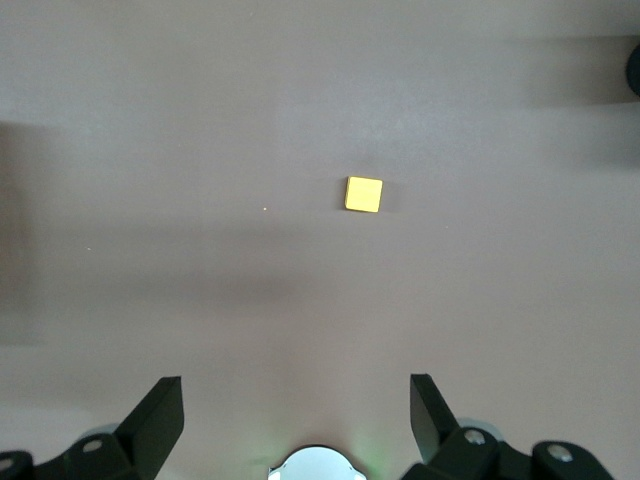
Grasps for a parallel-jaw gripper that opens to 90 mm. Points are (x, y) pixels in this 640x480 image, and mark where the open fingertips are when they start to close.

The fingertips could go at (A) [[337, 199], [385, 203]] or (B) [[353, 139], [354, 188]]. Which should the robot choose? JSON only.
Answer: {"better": "A", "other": "finger_hits_object"}

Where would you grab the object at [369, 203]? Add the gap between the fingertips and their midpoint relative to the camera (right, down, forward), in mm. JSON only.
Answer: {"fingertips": [[340, 192], [384, 195]], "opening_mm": 70, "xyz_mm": [63, -76, 618]}

